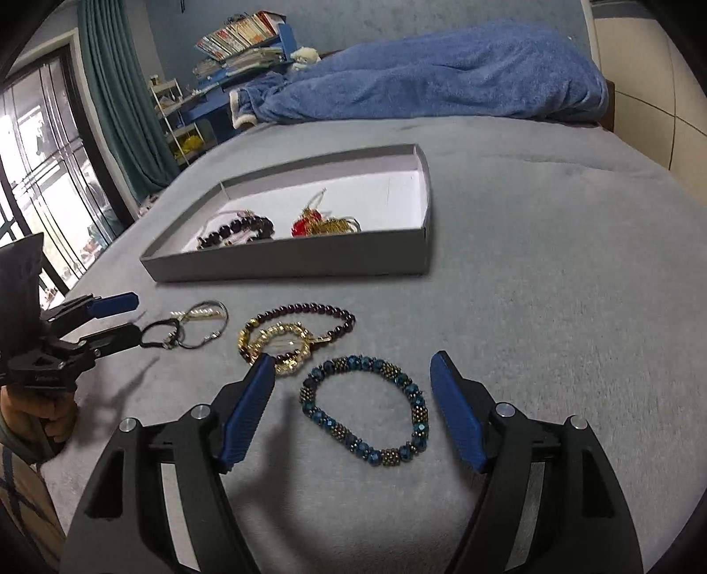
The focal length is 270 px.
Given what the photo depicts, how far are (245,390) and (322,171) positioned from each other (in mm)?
303

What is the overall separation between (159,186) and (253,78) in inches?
43.57

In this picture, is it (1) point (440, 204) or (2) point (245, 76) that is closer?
(1) point (440, 204)

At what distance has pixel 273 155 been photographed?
1.844 ft

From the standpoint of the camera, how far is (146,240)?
0.380 m

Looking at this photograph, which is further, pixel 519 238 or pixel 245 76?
pixel 245 76

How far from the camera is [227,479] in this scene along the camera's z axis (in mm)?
101

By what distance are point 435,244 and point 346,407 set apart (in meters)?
0.137

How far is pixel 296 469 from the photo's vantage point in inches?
4.05

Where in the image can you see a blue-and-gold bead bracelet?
[366, 415]

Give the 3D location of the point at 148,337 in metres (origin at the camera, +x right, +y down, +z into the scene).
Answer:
(-0.182, 0.043, 0.193)

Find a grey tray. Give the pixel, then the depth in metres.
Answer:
(287, 264), 0.193 metres

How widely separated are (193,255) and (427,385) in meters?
0.206

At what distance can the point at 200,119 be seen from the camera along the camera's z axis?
1337 millimetres

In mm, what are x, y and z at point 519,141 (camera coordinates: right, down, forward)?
(316, -277, 376)

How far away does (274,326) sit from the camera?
0.560ft

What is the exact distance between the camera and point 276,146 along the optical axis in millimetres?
639

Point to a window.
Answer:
(44, 176)

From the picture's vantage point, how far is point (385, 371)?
13.1 cm
